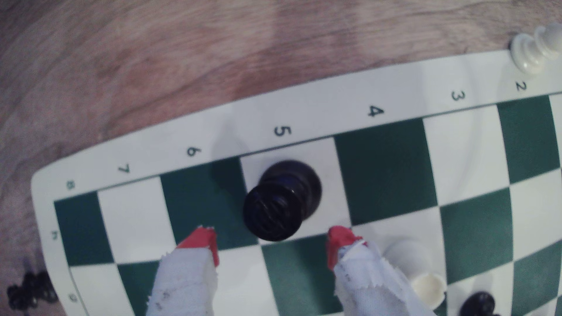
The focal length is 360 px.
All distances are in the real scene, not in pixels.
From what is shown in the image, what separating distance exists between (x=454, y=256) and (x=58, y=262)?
8.07 inches

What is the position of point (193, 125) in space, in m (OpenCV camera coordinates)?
(-0.042, -0.017, 0.146)

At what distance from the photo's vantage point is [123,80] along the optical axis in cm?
14.9

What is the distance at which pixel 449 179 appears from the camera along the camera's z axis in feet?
0.45

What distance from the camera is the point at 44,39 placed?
154 mm

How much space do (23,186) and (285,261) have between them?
166 millimetres

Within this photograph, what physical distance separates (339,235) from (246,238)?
0.05 metres

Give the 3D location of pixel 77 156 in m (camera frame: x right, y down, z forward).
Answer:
(-0.110, -0.004, 0.152)

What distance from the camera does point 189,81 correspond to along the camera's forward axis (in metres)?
0.15

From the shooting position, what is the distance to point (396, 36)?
138 millimetres

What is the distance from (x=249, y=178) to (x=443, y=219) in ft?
0.27

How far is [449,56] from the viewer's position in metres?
0.14

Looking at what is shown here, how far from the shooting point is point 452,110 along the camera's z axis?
13.6 centimetres

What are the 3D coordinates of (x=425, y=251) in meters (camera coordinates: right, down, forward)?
(0.053, 0.035, 0.135)

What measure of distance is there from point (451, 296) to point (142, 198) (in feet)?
0.48

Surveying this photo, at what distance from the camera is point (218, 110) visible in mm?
145

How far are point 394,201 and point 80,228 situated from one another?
0.15m

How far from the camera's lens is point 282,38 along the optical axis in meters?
0.14
